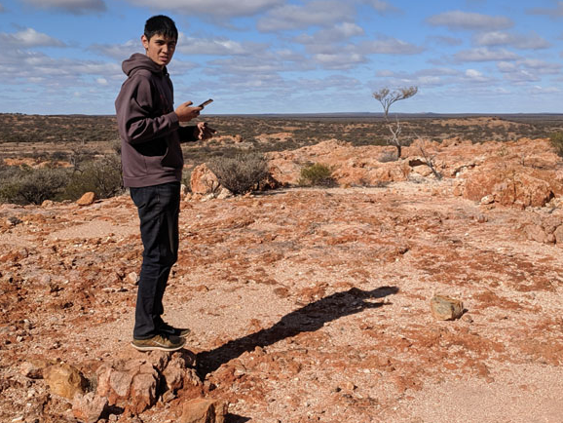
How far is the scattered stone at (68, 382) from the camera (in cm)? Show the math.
Endpoints: (44, 382), (87, 382)
Actual span ≈ 24.9 cm
Span in pixels = 87 − 44 = 43 px
Focal length ≈ 530 px
Distance = focal length × actual span / span in pixels = 530 × 24.9 / 43 = 306.9 cm
